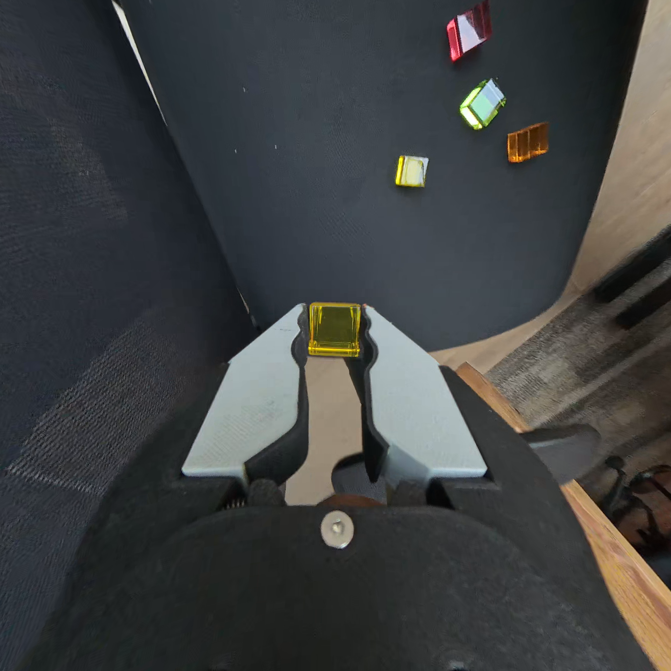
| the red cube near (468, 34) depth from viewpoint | 23.2 cm. |
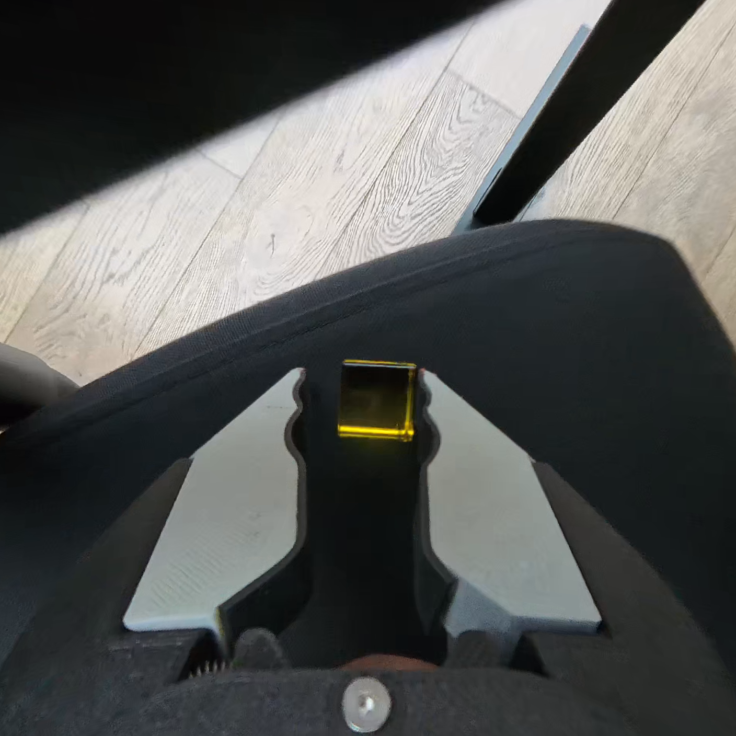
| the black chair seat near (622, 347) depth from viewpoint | 16.6 cm. |
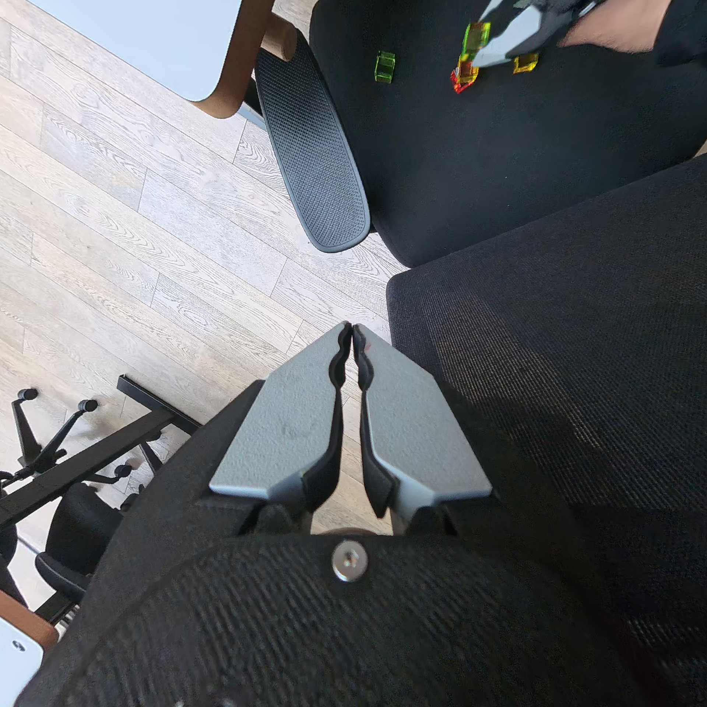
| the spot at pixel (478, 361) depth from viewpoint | 20.8 cm. |
